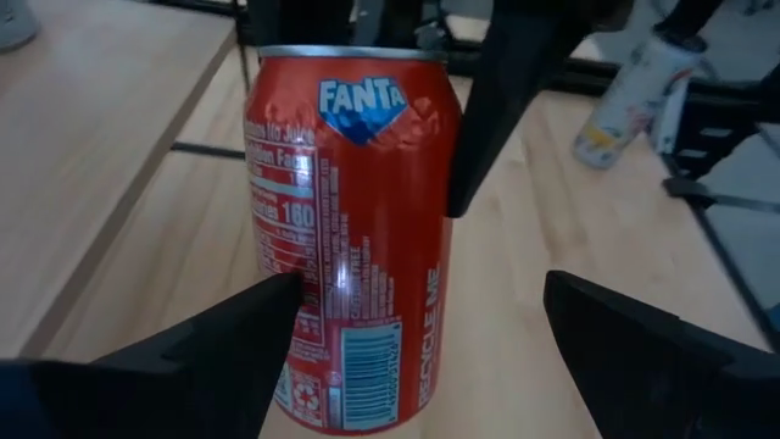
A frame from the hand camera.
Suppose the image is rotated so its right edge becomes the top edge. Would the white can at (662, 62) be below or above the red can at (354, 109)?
Above

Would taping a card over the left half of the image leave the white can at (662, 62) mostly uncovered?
Yes

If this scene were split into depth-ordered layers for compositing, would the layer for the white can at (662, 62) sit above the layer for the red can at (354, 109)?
No

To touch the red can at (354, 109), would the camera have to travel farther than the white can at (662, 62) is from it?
No

